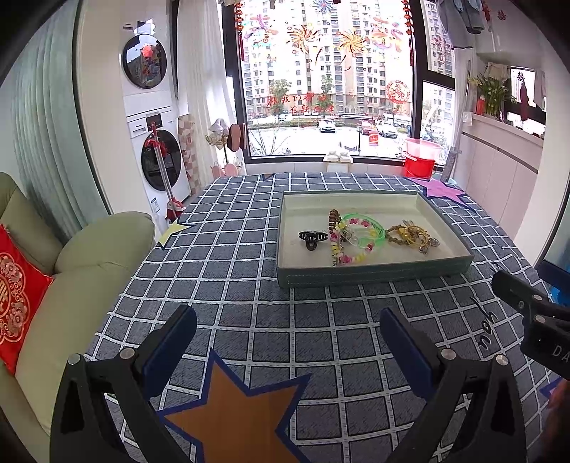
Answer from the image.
Checking: how far is pixel [203, 89] from my camera right now in m? Leave out the unit.
Answer: 1.54
Hey, which is nearer the camera, pixel [182, 283] or pixel [335, 96]?
Answer: pixel [182, 283]
I'm trying to tell which is farther from the camera, pixel [374, 147] or pixel [433, 327].
Answer: pixel [374, 147]
Please estimate how far pixel [433, 327] lies from pixel [182, 283]. [m] Leave out the unit.
Answer: 0.33
For this image, determine the depth of pixel [234, 189]. [m] Leave out the unit.
Answer: 0.54
Looking at this photo, what's the depth of pixel [234, 109] in m? Leave out the unit.
Answer: 1.79
Distance from pixel [234, 189] to pixel [234, 109] in m? Leave out the unit.
Answer: 1.75
